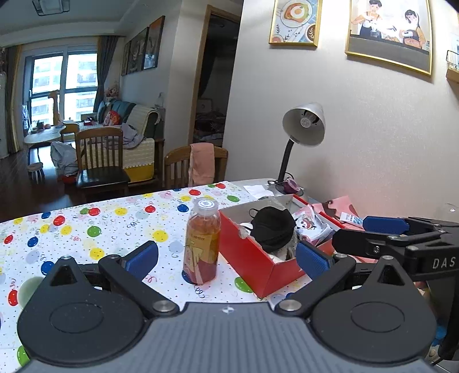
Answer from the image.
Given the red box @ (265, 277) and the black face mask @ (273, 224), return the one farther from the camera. black face mask
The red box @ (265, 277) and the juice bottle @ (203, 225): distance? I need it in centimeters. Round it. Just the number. 15
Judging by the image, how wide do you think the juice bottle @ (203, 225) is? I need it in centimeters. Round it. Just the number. 6
